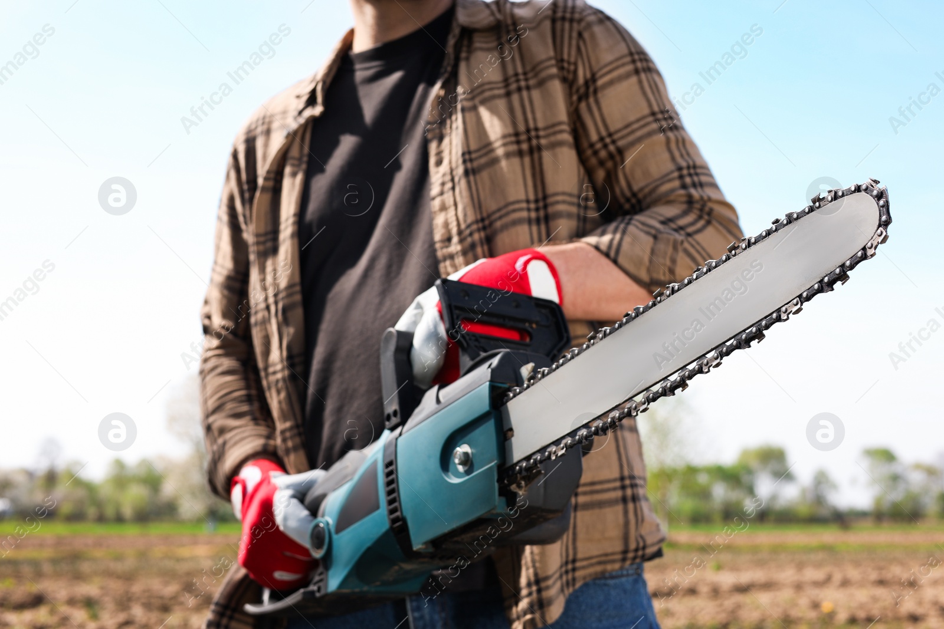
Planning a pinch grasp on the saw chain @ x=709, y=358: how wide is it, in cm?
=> 7.5 cm.
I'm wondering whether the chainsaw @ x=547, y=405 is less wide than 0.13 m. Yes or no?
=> No.
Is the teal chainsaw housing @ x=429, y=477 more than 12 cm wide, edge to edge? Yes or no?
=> Yes.
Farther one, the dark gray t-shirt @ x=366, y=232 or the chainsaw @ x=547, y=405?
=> The dark gray t-shirt.
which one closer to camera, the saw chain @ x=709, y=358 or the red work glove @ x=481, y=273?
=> The saw chain.
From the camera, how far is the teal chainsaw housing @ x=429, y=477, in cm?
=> 84.9 cm.
